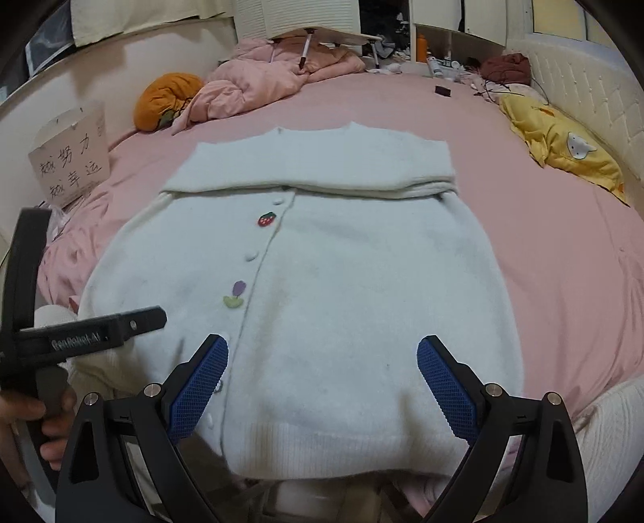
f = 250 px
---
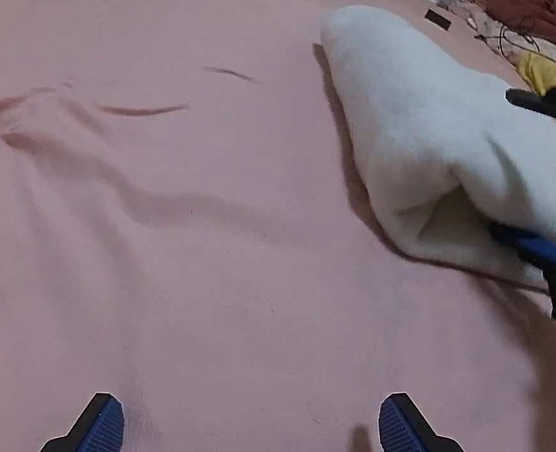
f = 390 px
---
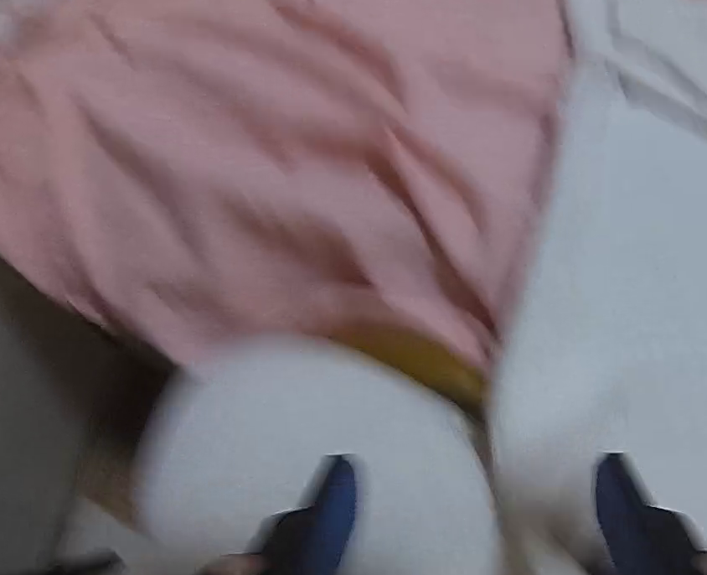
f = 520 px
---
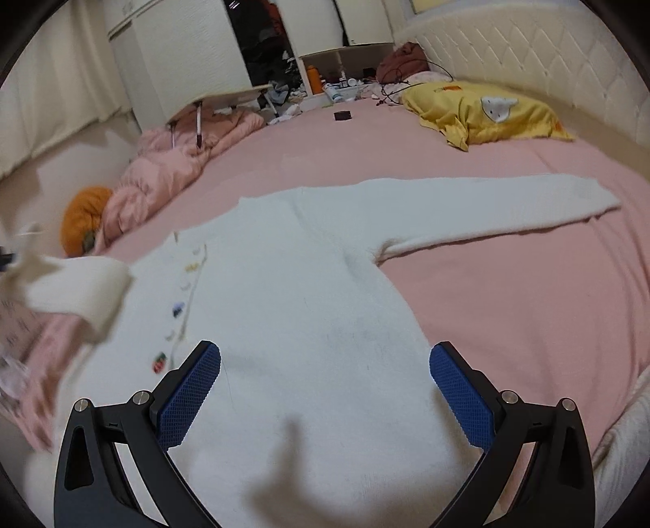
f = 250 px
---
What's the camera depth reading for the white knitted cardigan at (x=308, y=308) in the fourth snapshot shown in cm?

22.0cm.

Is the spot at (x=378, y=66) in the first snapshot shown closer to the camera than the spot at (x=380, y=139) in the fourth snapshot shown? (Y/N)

N.

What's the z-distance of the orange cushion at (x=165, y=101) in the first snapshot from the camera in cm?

65.3cm.

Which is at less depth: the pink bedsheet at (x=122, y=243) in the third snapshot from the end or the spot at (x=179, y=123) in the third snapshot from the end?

The pink bedsheet at (x=122, y=243) in the third snapshot from the end.

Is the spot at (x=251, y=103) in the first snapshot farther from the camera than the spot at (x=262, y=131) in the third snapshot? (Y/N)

Y.

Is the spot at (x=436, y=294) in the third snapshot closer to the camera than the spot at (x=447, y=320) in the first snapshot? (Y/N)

N.

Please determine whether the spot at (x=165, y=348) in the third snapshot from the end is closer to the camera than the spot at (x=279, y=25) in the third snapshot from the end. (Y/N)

Y.

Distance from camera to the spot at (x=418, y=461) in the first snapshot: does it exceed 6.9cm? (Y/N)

Y.

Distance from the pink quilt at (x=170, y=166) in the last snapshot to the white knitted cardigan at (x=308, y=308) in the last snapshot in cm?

79.1cm.

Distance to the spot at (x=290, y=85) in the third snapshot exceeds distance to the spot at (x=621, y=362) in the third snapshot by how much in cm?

5.4cm.

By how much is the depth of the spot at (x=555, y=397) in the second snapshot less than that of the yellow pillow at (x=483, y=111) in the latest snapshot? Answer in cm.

21.3cm.

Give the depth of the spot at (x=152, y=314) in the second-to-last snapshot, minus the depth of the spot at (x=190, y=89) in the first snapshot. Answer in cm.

-44.7cm.

